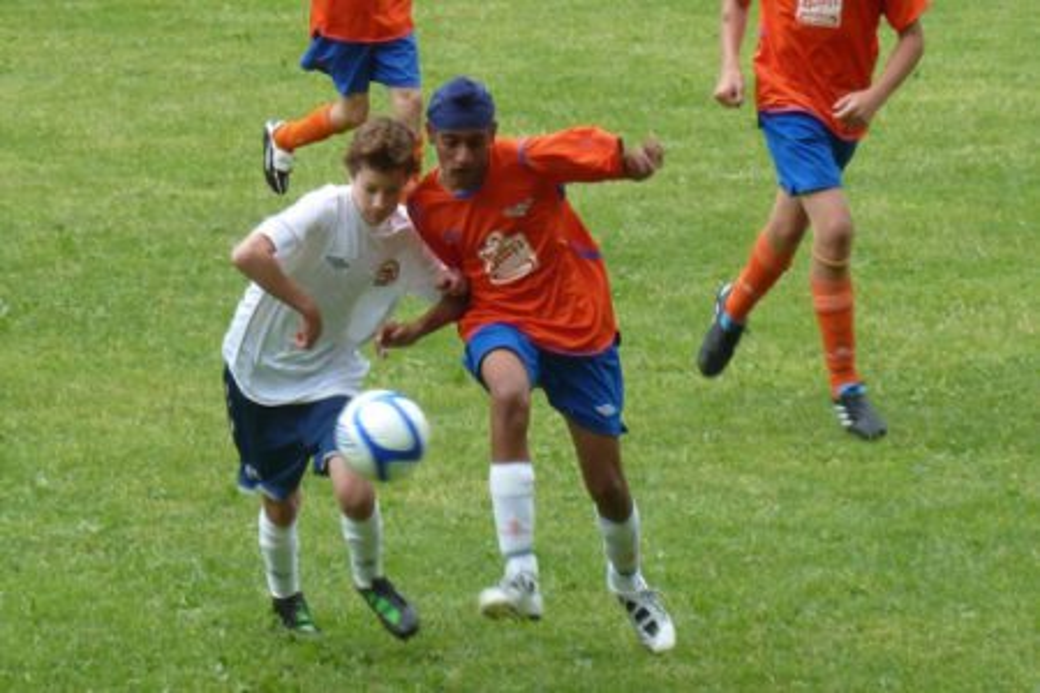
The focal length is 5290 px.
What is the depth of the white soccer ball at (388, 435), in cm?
1526.6
